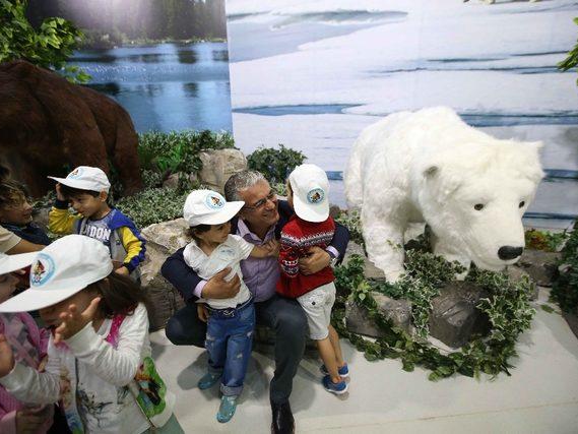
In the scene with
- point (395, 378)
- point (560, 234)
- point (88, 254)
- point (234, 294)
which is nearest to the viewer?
point (88, 254)

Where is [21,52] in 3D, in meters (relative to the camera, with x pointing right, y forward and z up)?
(-2.78, 3.76, 1.72)

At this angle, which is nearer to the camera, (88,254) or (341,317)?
(88,254)

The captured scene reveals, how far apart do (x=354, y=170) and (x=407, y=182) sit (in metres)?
0.96

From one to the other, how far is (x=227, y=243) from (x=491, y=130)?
389 centimetres

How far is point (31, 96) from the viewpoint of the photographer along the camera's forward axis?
304 cm

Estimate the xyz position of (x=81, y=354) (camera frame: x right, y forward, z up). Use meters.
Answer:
(-0.59, 1.03, -0.39)

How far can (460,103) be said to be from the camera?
4163mm

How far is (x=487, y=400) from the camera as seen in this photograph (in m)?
2.03

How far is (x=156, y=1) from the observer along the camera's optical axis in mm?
4188

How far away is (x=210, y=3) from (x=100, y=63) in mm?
1560

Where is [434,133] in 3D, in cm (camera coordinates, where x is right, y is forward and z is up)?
(102, 250, 58)

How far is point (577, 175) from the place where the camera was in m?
4.20

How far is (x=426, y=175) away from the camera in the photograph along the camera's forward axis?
2.24 m

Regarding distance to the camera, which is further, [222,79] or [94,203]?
[222,79]

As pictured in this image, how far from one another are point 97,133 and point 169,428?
2759 mm

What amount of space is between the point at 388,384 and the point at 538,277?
6.20ft

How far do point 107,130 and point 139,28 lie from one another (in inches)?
60.5

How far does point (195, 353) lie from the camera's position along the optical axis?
2.41m

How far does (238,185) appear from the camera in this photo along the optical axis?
66.4 inches

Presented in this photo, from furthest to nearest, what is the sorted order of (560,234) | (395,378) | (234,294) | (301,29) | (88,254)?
(301,29) → (560,234) → (395,378) → (234,294) → (88,254)

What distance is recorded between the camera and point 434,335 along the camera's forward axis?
8.09 ft
